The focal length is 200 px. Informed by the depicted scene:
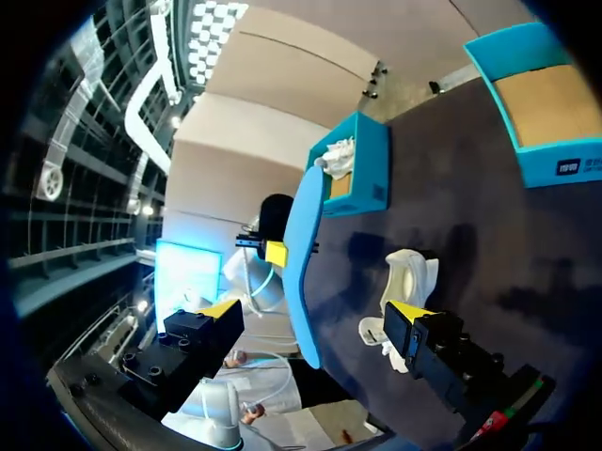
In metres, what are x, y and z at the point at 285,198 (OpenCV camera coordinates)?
(-0.048, -0.055, 0.328)

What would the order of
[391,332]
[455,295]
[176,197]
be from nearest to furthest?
[391,332], [455,295], [176,197]

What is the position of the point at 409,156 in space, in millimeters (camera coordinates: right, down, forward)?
(279, -219, 504)

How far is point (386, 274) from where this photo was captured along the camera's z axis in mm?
525

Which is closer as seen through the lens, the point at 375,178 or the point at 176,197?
the point at 375,178

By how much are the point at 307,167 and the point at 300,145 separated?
3.978ft

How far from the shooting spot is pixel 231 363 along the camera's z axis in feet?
2.394

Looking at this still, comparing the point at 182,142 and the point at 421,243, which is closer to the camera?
the point at 421,243

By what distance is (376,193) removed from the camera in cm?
54.6

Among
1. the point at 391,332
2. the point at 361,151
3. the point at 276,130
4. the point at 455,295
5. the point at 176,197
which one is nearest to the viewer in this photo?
the point at 391,332

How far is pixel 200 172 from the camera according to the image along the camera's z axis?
1545 mm

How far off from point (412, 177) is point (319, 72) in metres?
2.076

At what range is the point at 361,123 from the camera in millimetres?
537

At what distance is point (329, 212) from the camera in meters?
0.753

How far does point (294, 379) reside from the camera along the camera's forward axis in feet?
2.525

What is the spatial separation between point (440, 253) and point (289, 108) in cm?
221.5

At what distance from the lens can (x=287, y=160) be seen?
1.760m

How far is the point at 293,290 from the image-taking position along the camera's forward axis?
0.207 meters

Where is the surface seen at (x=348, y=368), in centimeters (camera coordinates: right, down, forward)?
(11.8, 47.5, 55.8)

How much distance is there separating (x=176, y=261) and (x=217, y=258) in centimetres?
40.2

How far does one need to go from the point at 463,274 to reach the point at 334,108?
235.9 centimetres

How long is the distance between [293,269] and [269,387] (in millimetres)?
862
